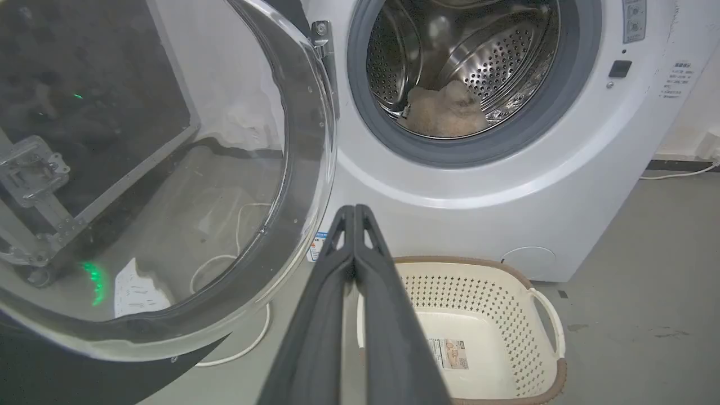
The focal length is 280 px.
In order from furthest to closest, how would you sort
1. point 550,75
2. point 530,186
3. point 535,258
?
point 535,258
point 530,186
point 550,75

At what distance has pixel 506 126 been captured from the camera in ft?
1.493

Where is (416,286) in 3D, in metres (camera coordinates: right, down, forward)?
(0.117, 0.177, 0.578)

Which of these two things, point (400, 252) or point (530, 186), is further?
point (400, 252)

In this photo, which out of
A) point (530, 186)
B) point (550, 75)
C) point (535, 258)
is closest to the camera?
point (550, 75)

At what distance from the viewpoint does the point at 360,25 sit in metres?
0.366

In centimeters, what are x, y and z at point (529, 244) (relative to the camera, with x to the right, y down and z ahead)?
(34.1, 8.4, 55.2)

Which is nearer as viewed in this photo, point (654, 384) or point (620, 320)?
point (654, 384)

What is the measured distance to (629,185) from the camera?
0.436 meters

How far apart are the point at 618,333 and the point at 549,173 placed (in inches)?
15.54

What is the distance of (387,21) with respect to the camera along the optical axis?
651 millimetres

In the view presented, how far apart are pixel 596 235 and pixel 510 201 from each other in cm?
19.4

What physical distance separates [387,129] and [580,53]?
280 mm

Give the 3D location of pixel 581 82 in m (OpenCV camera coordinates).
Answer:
(0.310, -0.168, 0.370)

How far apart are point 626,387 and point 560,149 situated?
17.82 inches

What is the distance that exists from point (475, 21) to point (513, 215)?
18.61 inches

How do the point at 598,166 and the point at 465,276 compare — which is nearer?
the point at 598,166

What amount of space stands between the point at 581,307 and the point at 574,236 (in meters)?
0.197

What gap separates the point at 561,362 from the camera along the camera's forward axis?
14.83 inches

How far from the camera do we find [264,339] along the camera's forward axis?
1.922 ft

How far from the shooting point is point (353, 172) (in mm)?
507

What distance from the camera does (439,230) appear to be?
0.561 m

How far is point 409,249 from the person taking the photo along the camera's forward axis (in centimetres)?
61.0
